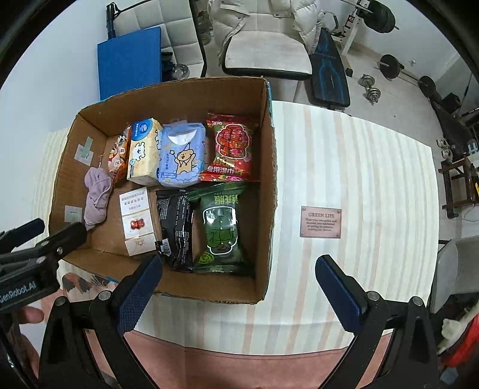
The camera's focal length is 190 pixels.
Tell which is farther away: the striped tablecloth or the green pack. the striped tablecloth
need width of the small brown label approximately 48 mm
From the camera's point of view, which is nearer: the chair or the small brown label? the small brown label
